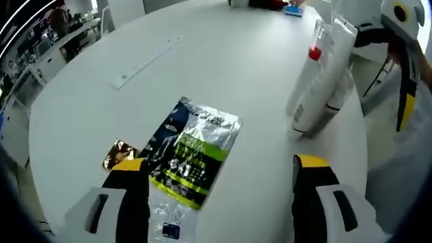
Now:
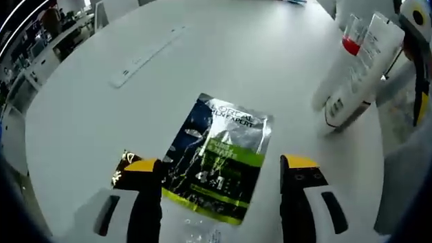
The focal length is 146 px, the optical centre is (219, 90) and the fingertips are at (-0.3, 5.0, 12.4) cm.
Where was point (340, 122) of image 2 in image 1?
[306, 127]
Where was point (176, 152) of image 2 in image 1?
[156, 142]
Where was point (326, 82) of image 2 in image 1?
[296, 88]
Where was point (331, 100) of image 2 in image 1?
[296, 105]
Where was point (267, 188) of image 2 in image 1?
[227, 181]
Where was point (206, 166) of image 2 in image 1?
[178, 156]
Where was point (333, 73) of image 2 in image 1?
[300, 79]
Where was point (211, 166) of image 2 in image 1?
[181, 156]
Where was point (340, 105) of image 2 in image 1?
[301, 110]
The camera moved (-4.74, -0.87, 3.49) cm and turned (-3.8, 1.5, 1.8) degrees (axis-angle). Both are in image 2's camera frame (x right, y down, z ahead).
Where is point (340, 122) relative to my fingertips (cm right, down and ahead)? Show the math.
Match in image 1: (306, 127)
Lens distortion: too large to triangulate
Depth: about 14.1 cm
Right of the camera: about 15.9 cm
Down from the camera: about 4.2 cm
Offset = (right, down, depth) - fingertips = (15.9, 4.2, 14.1) - (-0.3, 5.0, 12.4) = (16.2, -0.8, 1.7) cm
Would closing now pinch that exact spot? no
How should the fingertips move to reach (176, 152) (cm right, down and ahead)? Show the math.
Match in image 1: (156, 142)
Lens distortion: too large to triangulate
Depth: about 17.1 cm
Right of the camera: about -5.6 cm
Down from the camera: about 8.0 cm
Offset = (right, down, depth) - fingertips = (-5.6, 8.0, 17.1) - (-0.3, 5.0, 12.4) = (-5.3, 3.0, 4.7) cm
Would closing now pinch that exact spot? no
